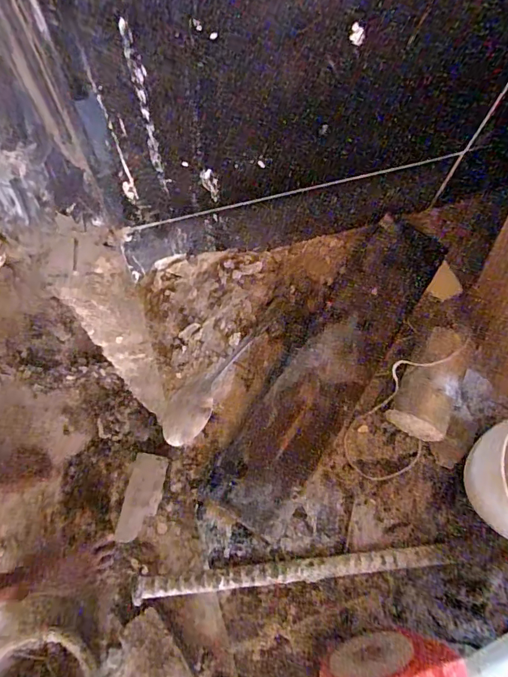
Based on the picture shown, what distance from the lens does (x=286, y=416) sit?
1.182 feet

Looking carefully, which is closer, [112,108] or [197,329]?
[112,108]

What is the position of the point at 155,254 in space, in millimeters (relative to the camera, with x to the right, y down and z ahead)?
(-82, -70, 365)

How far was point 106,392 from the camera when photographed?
110.7cm

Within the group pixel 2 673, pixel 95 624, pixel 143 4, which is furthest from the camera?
pixel 95 624

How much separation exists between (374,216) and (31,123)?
28.9 centimetres

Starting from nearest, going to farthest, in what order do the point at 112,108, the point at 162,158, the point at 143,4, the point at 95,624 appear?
1. the point at 143,4
2. the point at 112,108
3. the point at 162,158
4. the point at 95,624

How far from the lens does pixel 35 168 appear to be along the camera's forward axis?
257 millimetres

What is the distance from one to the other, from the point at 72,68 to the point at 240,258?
211mm

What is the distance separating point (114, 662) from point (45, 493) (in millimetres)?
384

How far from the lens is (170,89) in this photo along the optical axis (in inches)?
9.29

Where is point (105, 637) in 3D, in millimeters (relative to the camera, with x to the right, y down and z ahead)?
(-312, 628, 923)

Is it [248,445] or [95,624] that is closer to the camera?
[248,445]

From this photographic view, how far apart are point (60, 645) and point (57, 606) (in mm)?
166

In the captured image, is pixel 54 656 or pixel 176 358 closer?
pixel 176 358

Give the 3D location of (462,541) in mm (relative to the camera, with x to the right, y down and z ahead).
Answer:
(162, 157, 341)

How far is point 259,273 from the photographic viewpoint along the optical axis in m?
0.403

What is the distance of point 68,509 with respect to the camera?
39.91 inches

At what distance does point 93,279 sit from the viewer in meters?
0.408

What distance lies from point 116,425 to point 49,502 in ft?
0.725

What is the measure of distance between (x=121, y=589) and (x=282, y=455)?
83.2 centimetres

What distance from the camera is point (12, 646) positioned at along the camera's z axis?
0.793 meters

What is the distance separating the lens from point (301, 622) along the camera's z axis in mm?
314
